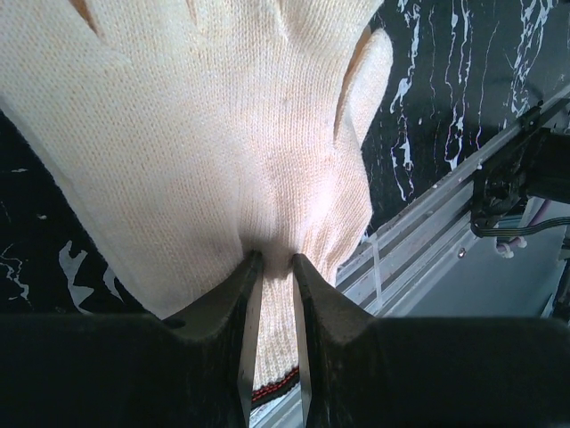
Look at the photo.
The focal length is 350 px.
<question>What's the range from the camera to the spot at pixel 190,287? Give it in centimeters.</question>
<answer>12.3</answer>
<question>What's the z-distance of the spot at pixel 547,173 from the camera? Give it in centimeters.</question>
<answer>31.2</answer>
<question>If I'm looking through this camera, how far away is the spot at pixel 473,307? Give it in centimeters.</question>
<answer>38.5</answer>
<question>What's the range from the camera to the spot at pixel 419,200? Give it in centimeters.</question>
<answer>24.0</answer>
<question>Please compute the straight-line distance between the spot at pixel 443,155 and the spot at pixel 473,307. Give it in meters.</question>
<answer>0.226</answer>
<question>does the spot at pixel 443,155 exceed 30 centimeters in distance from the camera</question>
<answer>No</answer>
